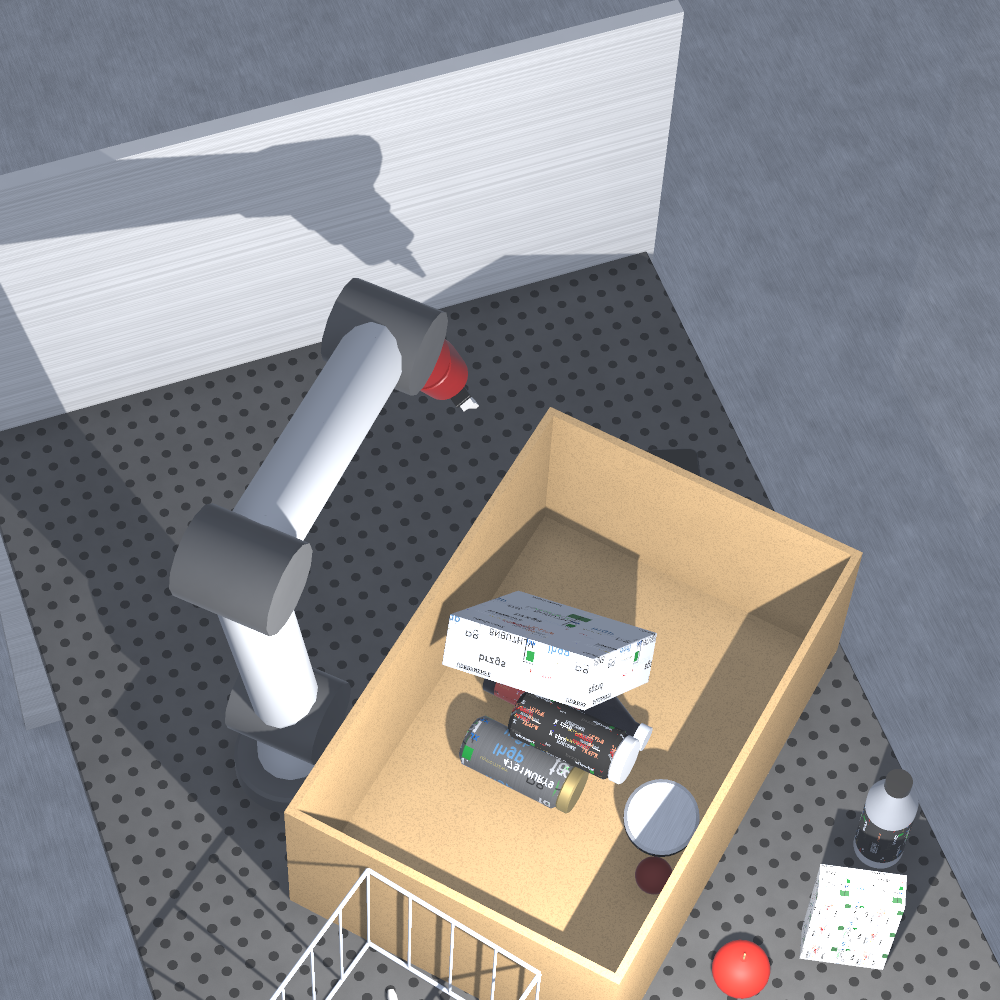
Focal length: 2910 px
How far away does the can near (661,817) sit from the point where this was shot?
Depth: 3.26 m.
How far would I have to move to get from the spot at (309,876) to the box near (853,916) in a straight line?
Roughly 0.59 m.
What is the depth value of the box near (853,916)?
3.15 m, roughly.
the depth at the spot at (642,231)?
3.74 m or so.
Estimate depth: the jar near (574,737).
3.27 m.
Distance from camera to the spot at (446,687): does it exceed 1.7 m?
yes
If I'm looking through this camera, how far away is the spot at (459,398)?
Approximately 3.34 m.
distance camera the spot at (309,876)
It's 3.19 m away.
